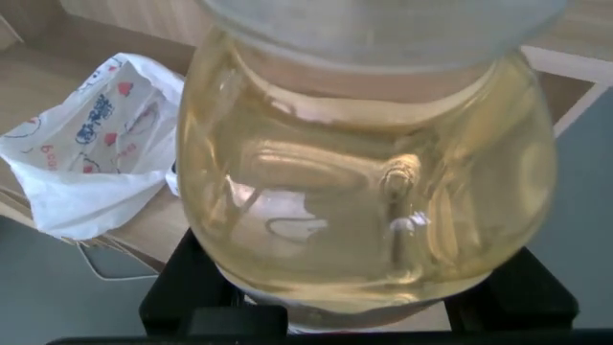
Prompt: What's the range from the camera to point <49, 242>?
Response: 125.3 centimetres.

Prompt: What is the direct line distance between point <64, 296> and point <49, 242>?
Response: 25.4 centimetres.

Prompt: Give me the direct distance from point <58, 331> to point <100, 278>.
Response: 19.5 centimetres.

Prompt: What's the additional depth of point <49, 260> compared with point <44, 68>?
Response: 47.7 centimetres.

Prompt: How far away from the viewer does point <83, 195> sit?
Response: 48.3 centimetres.

